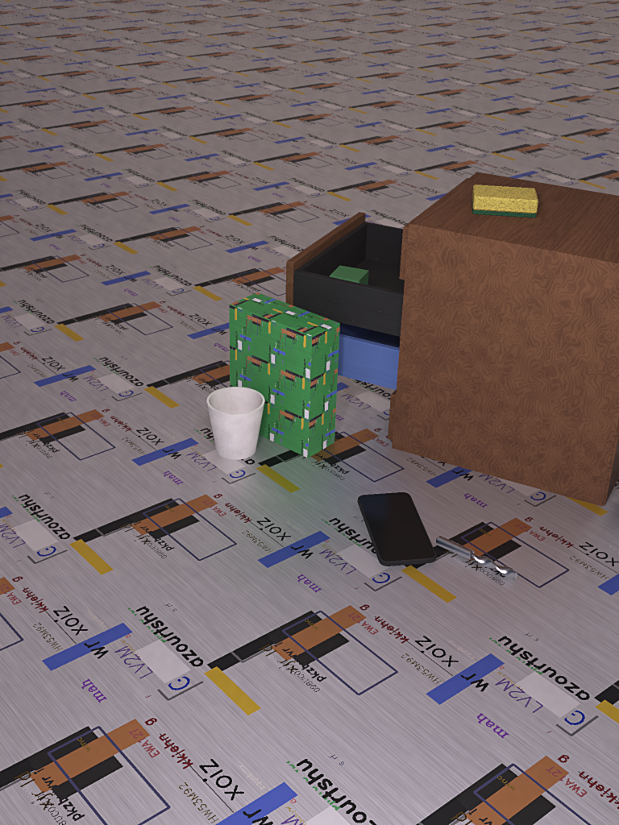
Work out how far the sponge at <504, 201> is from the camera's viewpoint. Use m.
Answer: Somewhere near 1.50 m.
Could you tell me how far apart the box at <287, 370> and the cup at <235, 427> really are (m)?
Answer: My estimate is 0.11 m.
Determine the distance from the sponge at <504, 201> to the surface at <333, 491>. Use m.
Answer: roughly 0.47 m
